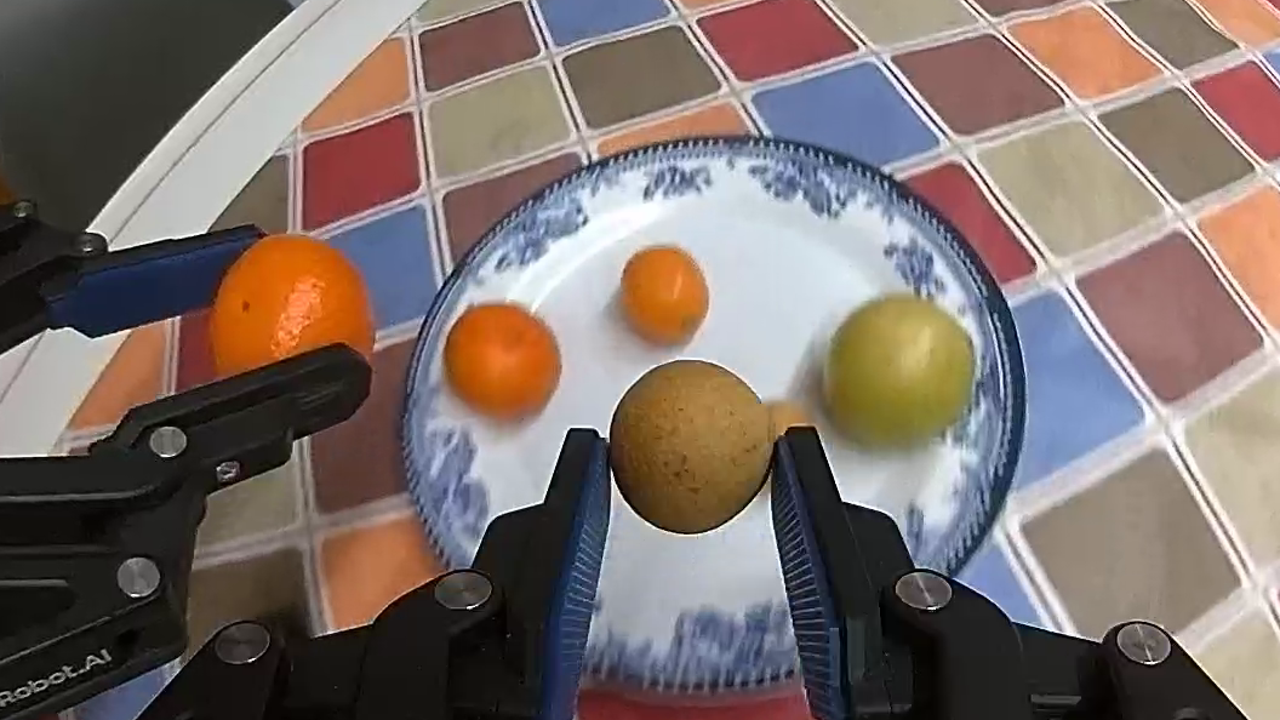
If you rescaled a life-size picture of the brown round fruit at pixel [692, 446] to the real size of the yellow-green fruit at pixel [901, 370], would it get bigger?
yes

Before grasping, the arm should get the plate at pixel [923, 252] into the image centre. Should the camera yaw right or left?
right

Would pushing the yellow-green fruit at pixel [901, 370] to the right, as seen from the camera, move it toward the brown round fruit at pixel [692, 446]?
no

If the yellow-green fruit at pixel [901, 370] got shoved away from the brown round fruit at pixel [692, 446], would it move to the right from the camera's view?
yes

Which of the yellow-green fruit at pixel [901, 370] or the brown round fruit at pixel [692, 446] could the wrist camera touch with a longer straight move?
the yellow-green fruit

